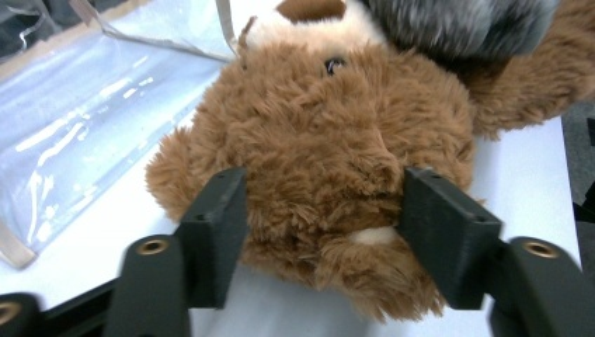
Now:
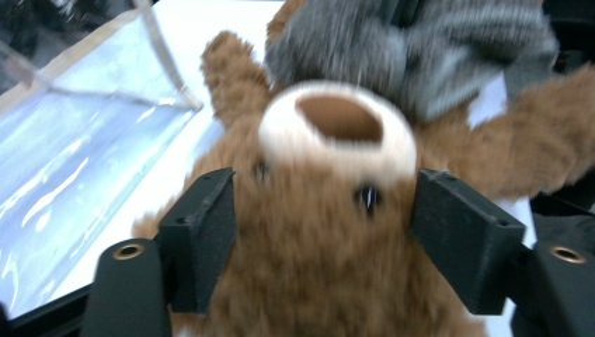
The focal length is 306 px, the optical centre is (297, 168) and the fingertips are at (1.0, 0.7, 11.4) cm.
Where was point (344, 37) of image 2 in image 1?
out of view
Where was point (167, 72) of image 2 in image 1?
[222, 20]
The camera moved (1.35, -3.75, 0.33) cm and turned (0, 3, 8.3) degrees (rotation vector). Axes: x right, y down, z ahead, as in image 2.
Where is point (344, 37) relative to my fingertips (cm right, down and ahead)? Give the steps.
Match in image 1: out of view, so can't triangulate
Depth ≈ 14.8 cm
Right of the camera = (x − centre x) × depth ÷ focal length = (344 − 297) × 14.8 ÷ 306 = 2.3 cm
Down from the camera = (y − centre y) × depth ÷ focal length = (37 − 168) × 14.8 ÷ 306 = -6.3 cm
Offset = (right, down, depth) − fingertips = (2.3, -6.3, 14.8) − (1.0, 0.7, 11.4) = (1.3, -7.0, 3.4) cm
Between the fingers? no
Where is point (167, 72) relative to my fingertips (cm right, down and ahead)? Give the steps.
Match in image 1: (222, 20)
Lens distortion: small
With the camera's turn undone = (222, 20) rotated by (0, -3, -8.3) degrees = (184, 31)
Shift in y = 31 − 72 = -41 px
Pixels from centre = 31 − 168 = -137 px
Depth = (focal length × move down − pixels from centre × move ahead) ÷ shift = (306 × (-3.75) − (-137) × 0.33) ÷ (-41) = (-1147.5 − (-45.21)) ÷ (-41) = -1102.29 ÷ (-41) = 26.9 cm
Right of the camera = (x − centre x) × depth ÷ focal length = (167 − 297) × 26.9 ÷ 306 = -11.4 cm
Down from the camera = (y − centre y) × depth ÷ focal length = (72 − 168) × 26.9 ÷ 306 = -8.4 cm
Offset = (right, down, depth) − fingertips = (-11.4, -8.4, 26.9) − (1.0, 0.7, 11.4) = (-12.4, -9.1, 15.5) cm
Between the fingers? no
